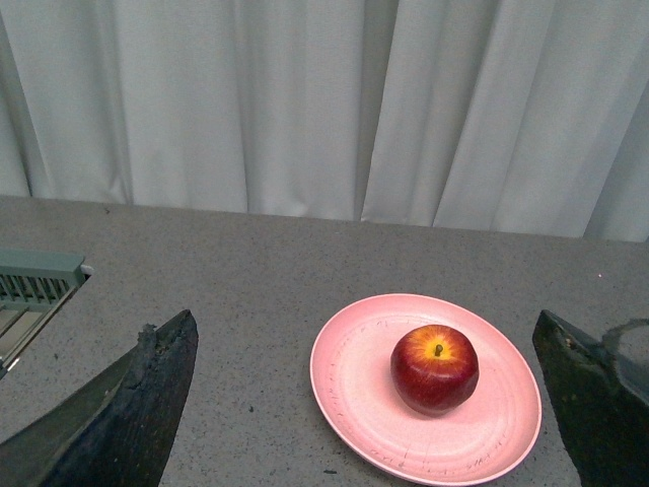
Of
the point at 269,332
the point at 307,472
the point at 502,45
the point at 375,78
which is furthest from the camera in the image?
the point at 375,78

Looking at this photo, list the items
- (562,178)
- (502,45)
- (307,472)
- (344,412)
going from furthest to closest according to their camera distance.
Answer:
(562,178), (502,45), (344,412), (307,472)

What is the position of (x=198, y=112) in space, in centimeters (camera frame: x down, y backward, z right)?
(-21.5, -62.9, -19.6)

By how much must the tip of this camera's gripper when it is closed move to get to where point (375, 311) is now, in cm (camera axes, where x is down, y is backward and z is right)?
(5.7, -38.8, 5.3)

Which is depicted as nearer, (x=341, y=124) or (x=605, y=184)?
(x=341, y=124)

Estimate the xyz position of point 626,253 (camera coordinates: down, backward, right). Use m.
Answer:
(0.006, -0.679, 0.512)

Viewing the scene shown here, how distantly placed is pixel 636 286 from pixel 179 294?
0.664 m

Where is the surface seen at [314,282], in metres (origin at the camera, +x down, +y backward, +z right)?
(0.046, -0.564, -0.012)

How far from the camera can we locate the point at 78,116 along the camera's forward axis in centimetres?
64.6

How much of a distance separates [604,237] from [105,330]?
808 mm

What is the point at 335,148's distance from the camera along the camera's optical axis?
0.640 m

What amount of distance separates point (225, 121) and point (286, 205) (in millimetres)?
172

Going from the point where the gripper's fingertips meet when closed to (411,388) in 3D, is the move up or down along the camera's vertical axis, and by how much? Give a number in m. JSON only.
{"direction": "down", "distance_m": 0.106}

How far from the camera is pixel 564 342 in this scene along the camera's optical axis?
8.8cm

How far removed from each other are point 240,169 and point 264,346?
33.5cm

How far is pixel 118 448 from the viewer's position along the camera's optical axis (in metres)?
0.068

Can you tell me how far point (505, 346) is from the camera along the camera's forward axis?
44.5 cm

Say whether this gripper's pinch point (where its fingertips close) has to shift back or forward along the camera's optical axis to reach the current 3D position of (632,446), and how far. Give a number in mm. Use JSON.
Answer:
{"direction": "back", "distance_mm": 30}

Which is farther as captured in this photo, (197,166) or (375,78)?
(197,166)

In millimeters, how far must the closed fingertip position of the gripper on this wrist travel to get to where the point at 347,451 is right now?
309

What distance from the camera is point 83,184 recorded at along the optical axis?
2.349ft

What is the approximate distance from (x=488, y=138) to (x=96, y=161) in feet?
2.121

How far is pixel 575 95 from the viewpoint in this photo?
1.901ft

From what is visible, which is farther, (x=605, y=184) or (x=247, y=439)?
(x=605, y=184)

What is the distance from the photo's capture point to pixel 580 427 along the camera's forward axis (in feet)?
0.274

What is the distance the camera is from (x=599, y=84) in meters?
0.571

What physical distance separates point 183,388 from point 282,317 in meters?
0.418
